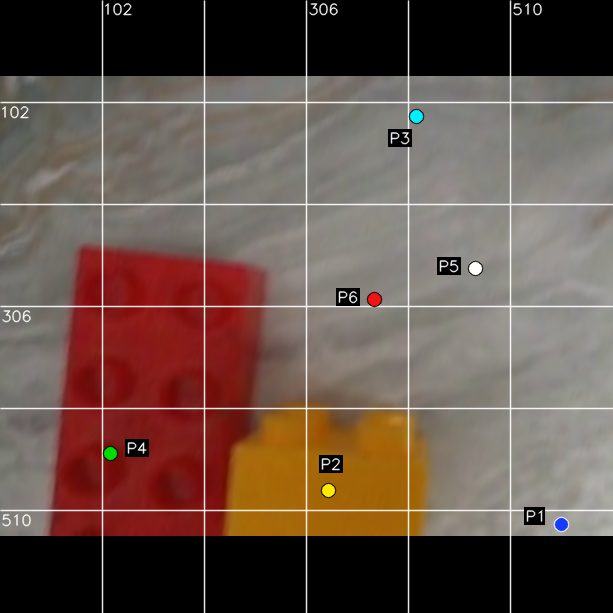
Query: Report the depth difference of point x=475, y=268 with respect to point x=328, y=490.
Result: 27 millimetres
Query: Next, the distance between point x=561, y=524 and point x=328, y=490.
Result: 53 millimetres
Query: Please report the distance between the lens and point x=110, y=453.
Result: 147 millimetres
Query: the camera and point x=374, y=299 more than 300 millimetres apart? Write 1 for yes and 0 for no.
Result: 0
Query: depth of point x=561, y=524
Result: 154 millimetres
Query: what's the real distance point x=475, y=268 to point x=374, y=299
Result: 20 millimetres
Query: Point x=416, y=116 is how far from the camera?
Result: 159 millimetres
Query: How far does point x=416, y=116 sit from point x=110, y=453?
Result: 85 millimetres
